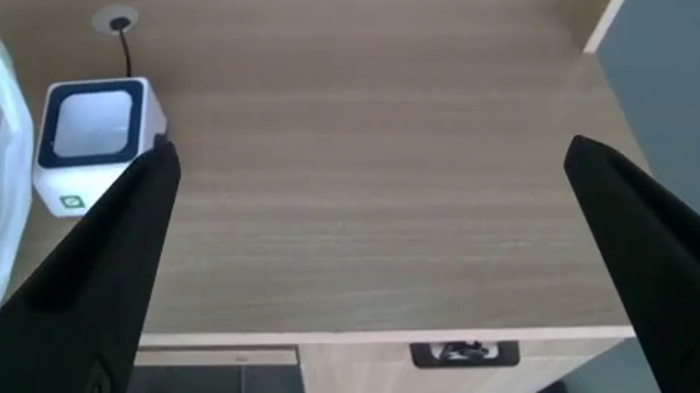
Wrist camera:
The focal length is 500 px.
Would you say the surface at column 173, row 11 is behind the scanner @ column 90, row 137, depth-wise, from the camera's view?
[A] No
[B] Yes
B

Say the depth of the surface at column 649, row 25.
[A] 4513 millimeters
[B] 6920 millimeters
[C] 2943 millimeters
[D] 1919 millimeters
D

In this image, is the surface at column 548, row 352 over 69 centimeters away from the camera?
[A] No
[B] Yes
A

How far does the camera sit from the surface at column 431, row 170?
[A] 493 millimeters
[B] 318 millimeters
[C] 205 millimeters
A

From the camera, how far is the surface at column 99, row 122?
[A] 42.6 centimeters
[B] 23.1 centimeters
A

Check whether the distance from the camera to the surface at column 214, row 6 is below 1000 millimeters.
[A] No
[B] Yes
B

